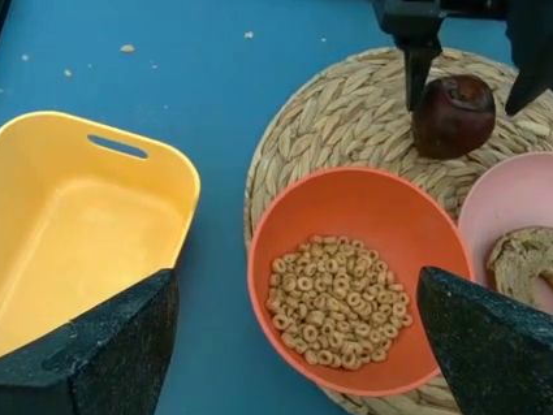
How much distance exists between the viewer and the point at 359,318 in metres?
0.31

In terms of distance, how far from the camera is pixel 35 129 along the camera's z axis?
29.3 cm

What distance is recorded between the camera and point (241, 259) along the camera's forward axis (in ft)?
1.13

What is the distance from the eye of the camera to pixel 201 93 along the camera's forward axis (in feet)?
1.31

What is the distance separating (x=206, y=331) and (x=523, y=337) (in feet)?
0.92

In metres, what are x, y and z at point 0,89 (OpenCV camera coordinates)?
(-0.250, -0.107, 0.376)

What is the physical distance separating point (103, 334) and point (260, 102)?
1.168 ft

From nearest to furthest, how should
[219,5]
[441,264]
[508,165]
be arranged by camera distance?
[441,264] < [508,165] < [219,5]

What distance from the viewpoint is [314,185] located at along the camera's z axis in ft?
0.97

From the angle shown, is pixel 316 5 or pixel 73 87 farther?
pixel 316 5

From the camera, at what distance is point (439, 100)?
0.33m

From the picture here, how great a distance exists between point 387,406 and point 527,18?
271 millimetres

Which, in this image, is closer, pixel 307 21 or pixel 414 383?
pixel 414 383

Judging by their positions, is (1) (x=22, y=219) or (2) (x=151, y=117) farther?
(2) (x=151, y=117)

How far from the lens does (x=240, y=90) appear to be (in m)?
0.41

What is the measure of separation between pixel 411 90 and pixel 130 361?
305 millimetres

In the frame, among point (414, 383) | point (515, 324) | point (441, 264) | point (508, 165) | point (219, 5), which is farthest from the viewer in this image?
point (219, 5)

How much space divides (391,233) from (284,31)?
0.792 ft

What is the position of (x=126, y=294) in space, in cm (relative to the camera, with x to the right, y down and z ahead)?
(-3.1, 1.8, 8.7)

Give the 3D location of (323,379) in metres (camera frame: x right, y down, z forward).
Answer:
(0.027, 0.100, 0.243)

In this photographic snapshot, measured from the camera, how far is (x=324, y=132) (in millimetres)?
388

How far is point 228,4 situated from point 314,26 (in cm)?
9.2

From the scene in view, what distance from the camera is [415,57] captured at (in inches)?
11.63
